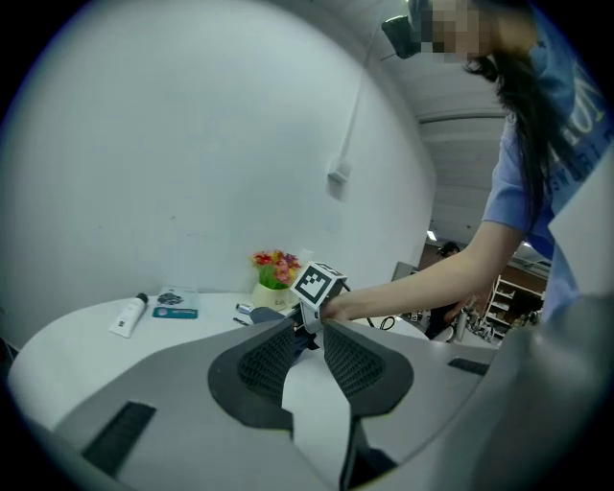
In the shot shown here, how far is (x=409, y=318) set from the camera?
140.3cm

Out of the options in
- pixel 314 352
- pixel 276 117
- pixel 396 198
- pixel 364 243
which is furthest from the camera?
pixel 396 198

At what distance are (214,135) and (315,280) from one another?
493mm

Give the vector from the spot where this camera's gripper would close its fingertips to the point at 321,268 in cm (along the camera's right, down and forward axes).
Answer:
(1.5, -1.6, 13.9)

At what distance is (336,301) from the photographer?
242mm

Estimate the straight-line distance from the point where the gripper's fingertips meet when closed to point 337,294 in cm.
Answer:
16.7

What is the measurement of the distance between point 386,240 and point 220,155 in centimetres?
108.0

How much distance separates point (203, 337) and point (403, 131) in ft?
5.433

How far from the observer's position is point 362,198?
0.738 meters

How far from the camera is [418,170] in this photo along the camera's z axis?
1.158 m

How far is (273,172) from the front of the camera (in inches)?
17.90

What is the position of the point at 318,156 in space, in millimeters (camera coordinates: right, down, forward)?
(39, -370, 533)

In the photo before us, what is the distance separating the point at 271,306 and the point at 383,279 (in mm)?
1026

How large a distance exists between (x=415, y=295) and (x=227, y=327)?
40.8 centimetres

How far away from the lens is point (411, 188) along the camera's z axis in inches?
43.46

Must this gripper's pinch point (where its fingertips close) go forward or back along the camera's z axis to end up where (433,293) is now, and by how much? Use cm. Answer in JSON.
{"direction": "forward", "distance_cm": 7.4}

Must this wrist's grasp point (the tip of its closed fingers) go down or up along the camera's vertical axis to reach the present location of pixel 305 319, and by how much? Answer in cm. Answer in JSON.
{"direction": "down", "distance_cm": 6.6}

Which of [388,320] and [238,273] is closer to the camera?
[238,273]

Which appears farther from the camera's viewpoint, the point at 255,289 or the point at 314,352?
the point at 255,289

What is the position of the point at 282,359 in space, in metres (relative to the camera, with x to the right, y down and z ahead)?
(-0.019, 0.081, 0.088)

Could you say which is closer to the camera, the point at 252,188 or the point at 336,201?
the point at 252,188

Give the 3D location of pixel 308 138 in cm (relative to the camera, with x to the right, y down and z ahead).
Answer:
(0.0, -42.6, 48.8)

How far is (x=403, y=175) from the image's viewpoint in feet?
3.190

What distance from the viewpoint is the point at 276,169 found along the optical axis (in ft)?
1.501

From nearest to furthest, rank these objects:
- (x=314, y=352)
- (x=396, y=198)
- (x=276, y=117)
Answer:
(x=314, y=352), (x=276, y=117), (x=396, y=198)

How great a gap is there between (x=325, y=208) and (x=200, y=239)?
489 mm

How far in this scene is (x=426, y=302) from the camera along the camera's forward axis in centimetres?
18.9
